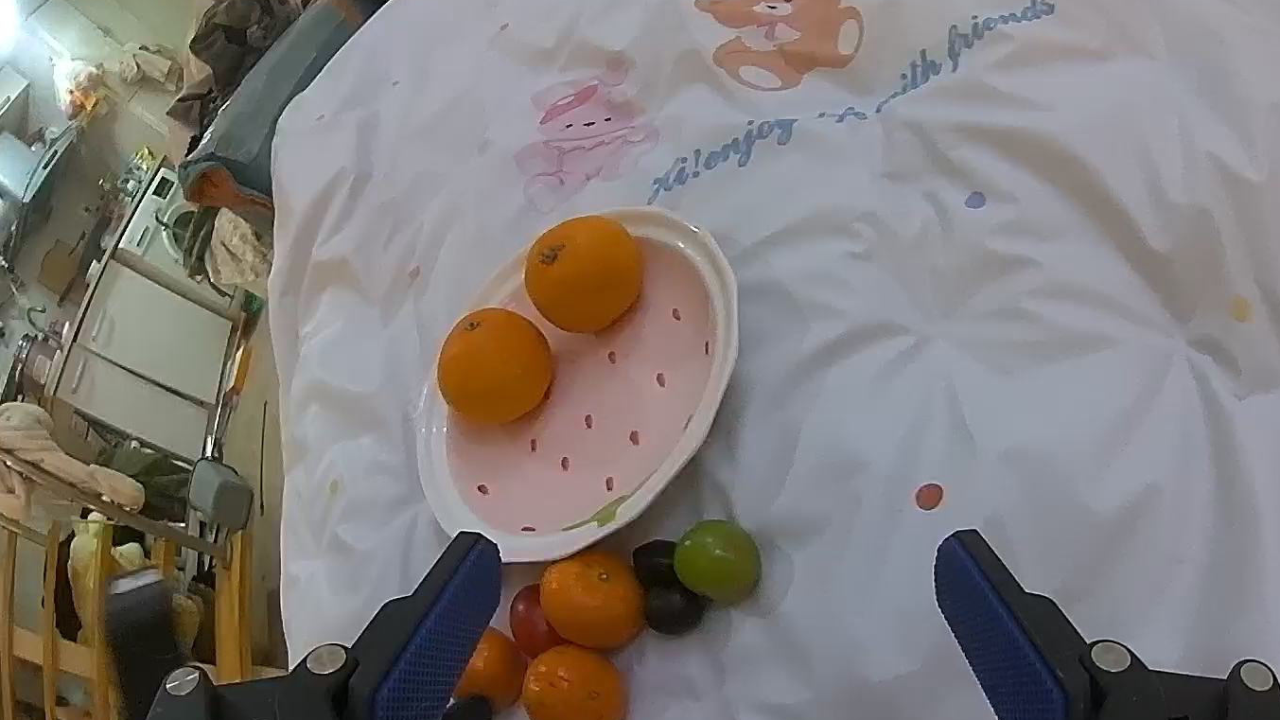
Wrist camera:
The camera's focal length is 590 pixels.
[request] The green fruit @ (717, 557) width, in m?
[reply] ~0.033 m
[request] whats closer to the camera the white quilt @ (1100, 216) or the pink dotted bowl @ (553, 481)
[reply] the white quilt
